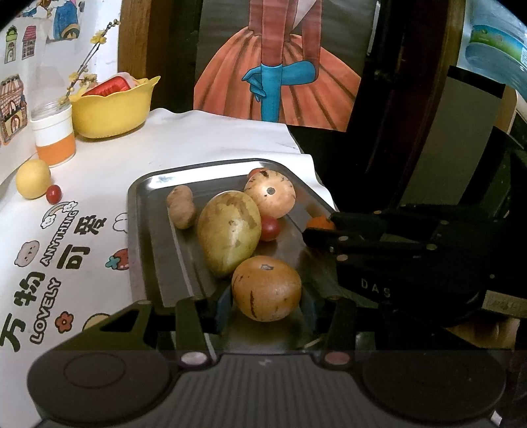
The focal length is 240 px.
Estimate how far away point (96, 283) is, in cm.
16.5
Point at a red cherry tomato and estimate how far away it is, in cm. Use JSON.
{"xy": [269, 223], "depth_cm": 22.3}
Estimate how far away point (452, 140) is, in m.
0.523
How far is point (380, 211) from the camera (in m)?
0.197
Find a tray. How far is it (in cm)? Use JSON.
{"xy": [169, 271], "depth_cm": 19.0}
